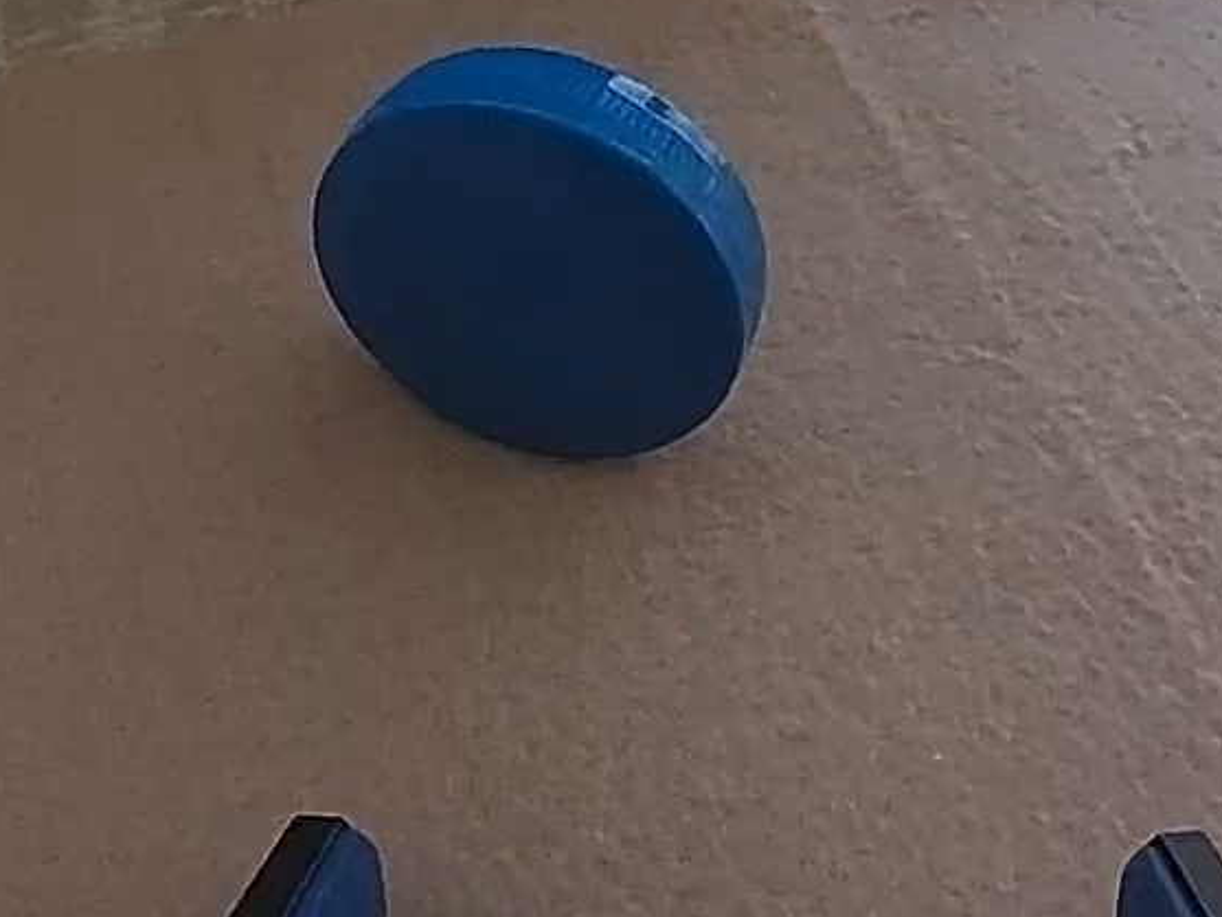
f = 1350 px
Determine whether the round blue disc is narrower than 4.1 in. Yes.
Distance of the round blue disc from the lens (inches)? 5.3 in.
